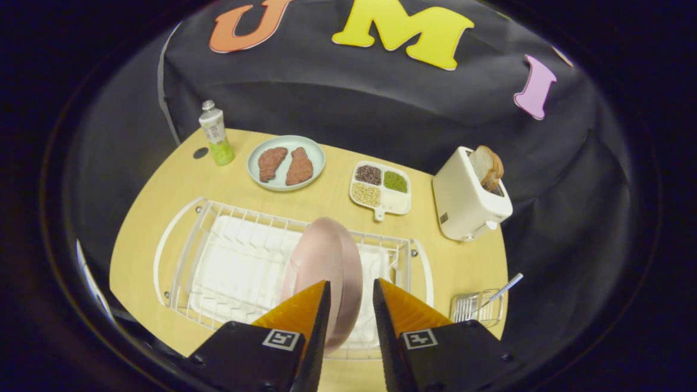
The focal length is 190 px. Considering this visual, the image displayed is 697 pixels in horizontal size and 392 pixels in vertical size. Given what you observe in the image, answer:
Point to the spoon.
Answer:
(505, 288)

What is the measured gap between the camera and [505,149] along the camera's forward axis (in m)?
0.500

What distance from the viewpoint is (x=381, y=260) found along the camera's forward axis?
37.0cm

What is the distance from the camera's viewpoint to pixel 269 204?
410 mm

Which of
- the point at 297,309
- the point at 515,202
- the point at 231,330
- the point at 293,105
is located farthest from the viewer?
the point at 515,202

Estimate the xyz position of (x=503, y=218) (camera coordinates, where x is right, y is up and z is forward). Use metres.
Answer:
(0.336, -0.049, 0.312)

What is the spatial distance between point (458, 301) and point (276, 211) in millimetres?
467

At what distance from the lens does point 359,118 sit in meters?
0.545

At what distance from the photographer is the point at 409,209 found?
461 mm

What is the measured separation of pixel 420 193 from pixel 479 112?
36.4 centimetres

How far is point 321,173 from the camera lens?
499mm

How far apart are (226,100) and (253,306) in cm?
71.8

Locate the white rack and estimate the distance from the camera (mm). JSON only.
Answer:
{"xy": [204, 268], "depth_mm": 272}

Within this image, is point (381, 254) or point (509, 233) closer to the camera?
point (381, 254)

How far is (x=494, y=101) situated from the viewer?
1.229 feet

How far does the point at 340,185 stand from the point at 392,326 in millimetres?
424

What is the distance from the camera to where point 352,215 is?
431mm

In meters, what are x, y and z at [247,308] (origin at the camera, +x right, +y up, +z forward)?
(-0.183, -0.224, 0.247)

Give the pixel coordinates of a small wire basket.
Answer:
[475, 307]

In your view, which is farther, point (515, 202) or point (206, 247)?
point (515, 202)
